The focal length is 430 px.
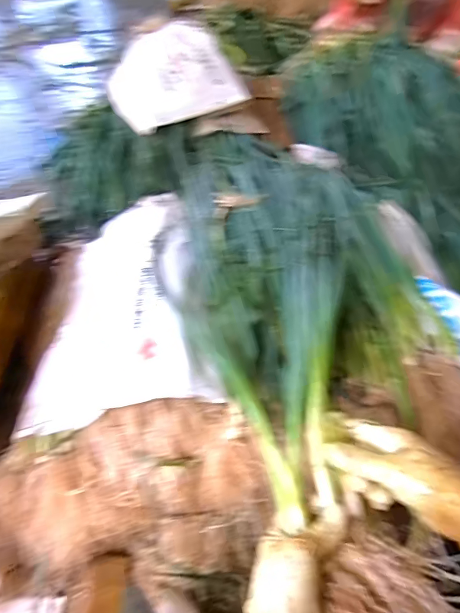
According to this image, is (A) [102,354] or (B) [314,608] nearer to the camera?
(B) [314,608]

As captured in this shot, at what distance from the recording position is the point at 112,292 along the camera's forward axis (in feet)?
2.429

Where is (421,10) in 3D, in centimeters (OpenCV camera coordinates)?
(74.7, -115.6, 167.3)

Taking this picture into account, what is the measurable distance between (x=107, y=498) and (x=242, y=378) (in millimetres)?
273

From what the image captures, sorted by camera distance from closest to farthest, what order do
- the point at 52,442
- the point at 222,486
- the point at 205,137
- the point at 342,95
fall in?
1. the point at 222,486
2. the point at 52,442
3. the point at 205,137
4. the point at 342,95

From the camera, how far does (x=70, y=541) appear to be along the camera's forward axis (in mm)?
603

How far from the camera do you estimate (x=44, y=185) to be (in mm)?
1286

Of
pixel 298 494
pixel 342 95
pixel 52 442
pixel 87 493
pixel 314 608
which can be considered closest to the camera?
pixel 314 608

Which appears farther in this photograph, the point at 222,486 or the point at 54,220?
the point at 54,220

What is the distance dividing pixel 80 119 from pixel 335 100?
839 mm

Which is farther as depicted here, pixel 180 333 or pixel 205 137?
pixel 205 137

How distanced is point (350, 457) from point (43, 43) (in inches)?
111.14

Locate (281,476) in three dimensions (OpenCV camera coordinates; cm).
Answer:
(4.8, 16.0, 40.2)

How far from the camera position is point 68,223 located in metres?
1.155

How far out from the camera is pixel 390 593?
1.135ft

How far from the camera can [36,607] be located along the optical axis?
0.617 metres

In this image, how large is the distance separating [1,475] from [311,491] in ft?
1.546

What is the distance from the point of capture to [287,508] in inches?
15.24

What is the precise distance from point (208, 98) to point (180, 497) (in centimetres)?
99.1

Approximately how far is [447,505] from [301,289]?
0.343 meters

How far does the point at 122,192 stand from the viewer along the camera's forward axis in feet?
3.817

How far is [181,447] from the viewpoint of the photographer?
0.569 meters

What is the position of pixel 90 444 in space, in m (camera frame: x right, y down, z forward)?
(-0.198, 0.197, 0.607)
